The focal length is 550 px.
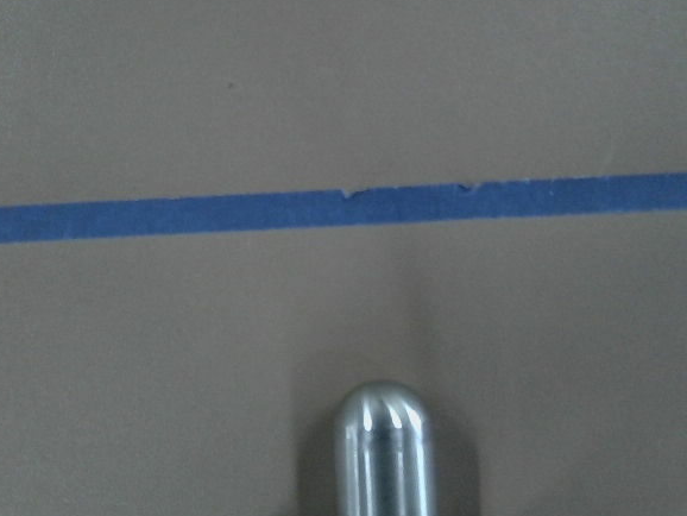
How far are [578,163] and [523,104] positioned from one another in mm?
21

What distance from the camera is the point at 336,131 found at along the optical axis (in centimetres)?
14.9

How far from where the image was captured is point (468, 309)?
14.7 cm

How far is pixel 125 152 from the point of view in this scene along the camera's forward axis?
0.490ft

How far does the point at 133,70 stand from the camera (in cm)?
15.0

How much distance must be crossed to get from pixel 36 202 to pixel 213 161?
1.94 inches

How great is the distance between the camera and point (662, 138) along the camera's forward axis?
0.483 ft

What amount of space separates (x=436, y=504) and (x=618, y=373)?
6.0cm

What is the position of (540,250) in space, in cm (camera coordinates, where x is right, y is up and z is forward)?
(5.2, 0.2, 14.7)

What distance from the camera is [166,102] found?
14.9cm

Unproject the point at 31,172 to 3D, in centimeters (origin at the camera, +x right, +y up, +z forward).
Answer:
(-8.4, 2.3, 15.0)

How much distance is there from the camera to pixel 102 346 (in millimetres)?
149

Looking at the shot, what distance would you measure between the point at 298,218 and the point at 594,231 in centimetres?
7.9

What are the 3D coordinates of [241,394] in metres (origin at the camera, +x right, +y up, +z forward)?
(-0.027, -0.037, 0.148)

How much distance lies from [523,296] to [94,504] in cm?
12.9

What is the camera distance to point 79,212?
0.15 meters

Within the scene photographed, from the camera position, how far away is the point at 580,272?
0.15 metres

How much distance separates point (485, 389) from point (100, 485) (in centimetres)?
10.7
